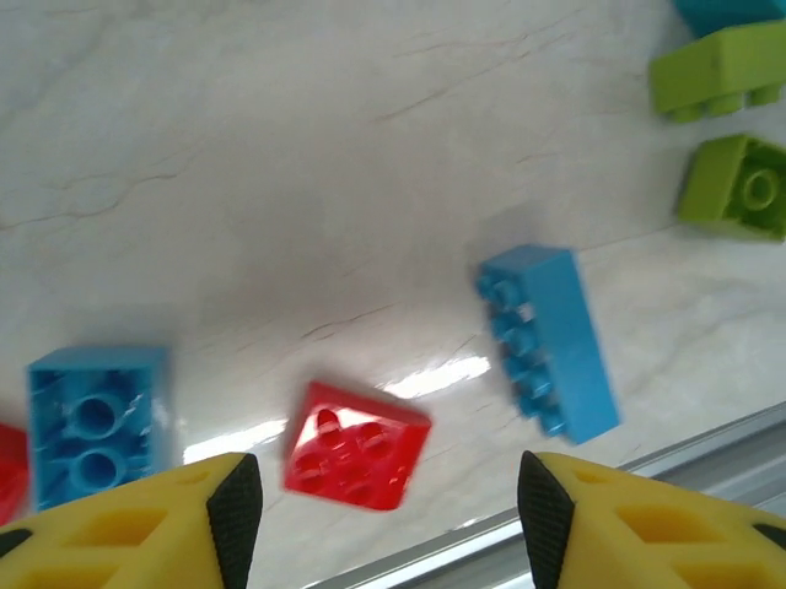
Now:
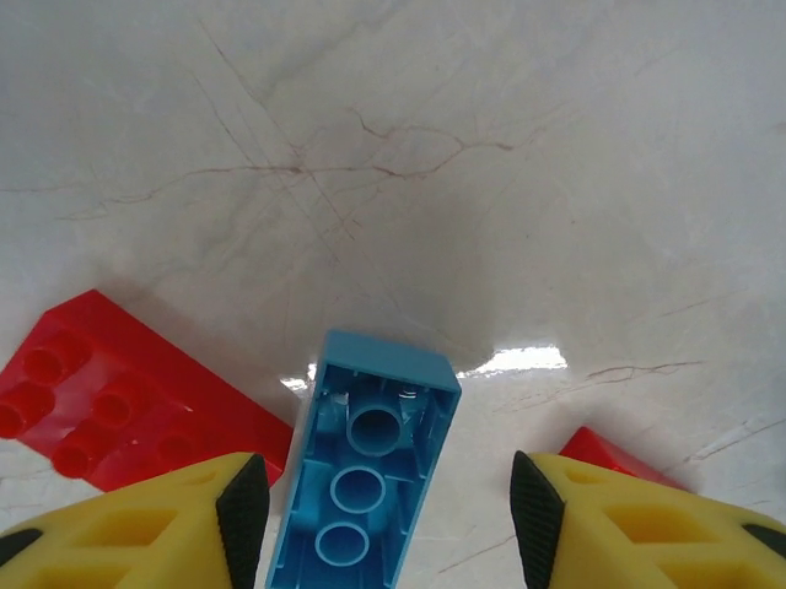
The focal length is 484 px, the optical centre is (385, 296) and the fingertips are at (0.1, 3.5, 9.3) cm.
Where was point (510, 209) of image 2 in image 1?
[187, 221]
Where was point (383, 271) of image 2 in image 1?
[98, 291]
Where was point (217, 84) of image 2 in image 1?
out of view
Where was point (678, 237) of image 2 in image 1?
[331, 215]
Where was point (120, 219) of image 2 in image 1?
out of view
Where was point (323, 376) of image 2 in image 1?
[32, 380]
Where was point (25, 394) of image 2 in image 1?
out of view
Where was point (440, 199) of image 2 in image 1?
[127, 226]
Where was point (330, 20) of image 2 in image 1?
out of view
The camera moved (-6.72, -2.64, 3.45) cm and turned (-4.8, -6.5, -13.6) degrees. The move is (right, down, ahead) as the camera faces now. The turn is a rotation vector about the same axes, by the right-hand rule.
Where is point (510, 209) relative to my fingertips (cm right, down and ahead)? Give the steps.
Match in image 1: (187, 221)
Lens distortion: small
With the camera's turn undone = (187, 221) rotated by (4.8, 6.5, 13.6) degrees = (272, 145)
Shift in x = 272 - 510 = -238 px
Pixels from centre = 272 - 385 = -113 px
Depth = (focal length · move right - pixels from centre · move ahead) / shift = (484 · (-6.72) - (-113) · 3.45) / (-238) = (-3252.48 - (-389.85)) / (-238) = -2862.63 / (-238) = 12.0 cm
Right of the camera = (x - centre x) · depth / focal length = (510 - 385) · 12.0 / 484 = 3.1 cm
Down from the camera = (y - centre y) · depth / focal length = (209 - 296) · 12.0 / 484 = -2.2 cm
From the fingertips = (right, down, depth) - fingertips = (3.1, -2.2, 12.0) - (0.1, 3.5, 9.3) = (3.0, -5.7, 2.7) cm
If I closed now, would that point be between the fingertips? no
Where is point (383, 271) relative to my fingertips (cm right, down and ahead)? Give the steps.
Match in image 1: (98, 291)
Lens distortion: small
With the camera's turn undone = (98, 291) rotated by (4.8, 6.5, 13.6) degrees = (178, 194)
Shift in x = 178 - 383 = -205 px
Pixels from centre = 178 - 385 = -207 px
Depth = (focal length · move right - pixels from centre · move ahead) / shift = (484 · (-6.72) - (-207) · 3.45) / (-205) = (-3252.48 - (-714.15)) / (-205) = -2538.33 / (-205) = 12.4 cm
Right of the camera = (x - centre x) · depth / focal length = (383 - 385) · 12.4 / 484 = -0.1 cm
Down from the camera = (y - centre y) · depth / focal length = (271 - 296) · 12.4 / 484 = -0.6 cm
From the fingertips = (right, down, depth) - fingertips = (-0.1, -0.6, 12.4) - (0.1, 3.5, 9.3) = (-0.2, -4.1, 3.1) cm
If I closed now, would that point be between the fingertips? no
